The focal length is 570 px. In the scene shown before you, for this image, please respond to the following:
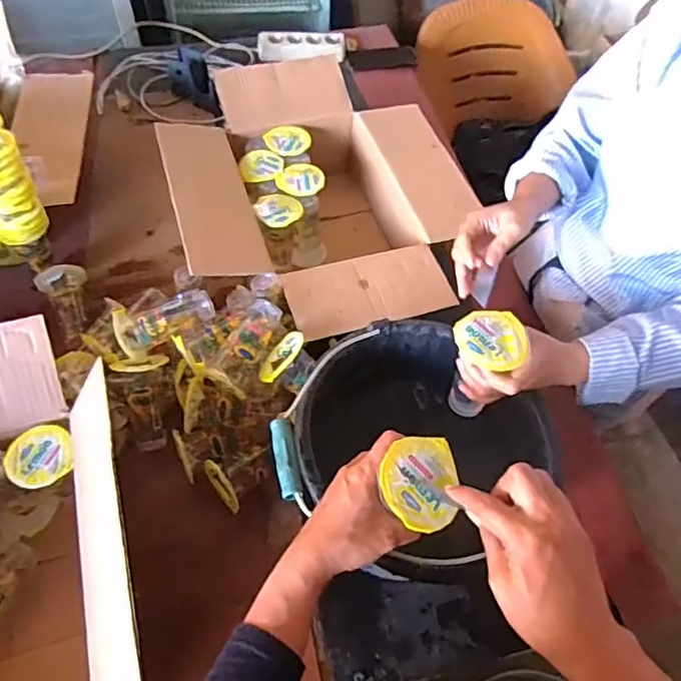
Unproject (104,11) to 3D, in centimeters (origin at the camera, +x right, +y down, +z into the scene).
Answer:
(-55.2, -77.0, 133.8)

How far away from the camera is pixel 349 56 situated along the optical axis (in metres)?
1.351

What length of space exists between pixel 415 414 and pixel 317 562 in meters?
0.264

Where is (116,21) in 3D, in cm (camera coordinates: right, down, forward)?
(-53.0, -75.5, 135.3)

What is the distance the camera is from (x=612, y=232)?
70.9 cm

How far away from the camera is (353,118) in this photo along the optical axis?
1030 millimetres

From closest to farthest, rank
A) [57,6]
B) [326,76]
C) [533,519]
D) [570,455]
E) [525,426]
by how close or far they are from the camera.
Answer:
[533,519]
[525,426]
[570,455]
[326,76]
[57,6]

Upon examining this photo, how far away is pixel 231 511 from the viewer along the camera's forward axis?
736 millimetres

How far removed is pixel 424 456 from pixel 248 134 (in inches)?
29.27

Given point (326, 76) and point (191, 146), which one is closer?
point (191, 146)

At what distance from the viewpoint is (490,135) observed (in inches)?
61.01

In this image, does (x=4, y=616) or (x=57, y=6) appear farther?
(x=57, y=6)

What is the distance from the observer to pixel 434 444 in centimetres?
49.1

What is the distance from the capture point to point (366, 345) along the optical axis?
2.132 ft

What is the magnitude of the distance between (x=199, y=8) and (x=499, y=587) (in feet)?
5.482

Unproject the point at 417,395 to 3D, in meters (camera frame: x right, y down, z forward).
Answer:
(0.089, 0.063, 0.664)

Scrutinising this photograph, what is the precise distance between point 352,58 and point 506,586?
126.8cm

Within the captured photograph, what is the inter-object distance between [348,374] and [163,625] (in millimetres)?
346

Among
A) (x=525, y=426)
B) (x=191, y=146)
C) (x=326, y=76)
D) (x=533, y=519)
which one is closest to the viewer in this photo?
(x=533, y=519)

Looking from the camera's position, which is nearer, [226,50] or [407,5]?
[226,50]

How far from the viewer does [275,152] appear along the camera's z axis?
959 millimetres

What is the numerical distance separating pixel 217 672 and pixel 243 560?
32.1cm

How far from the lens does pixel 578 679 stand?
14.61 inches
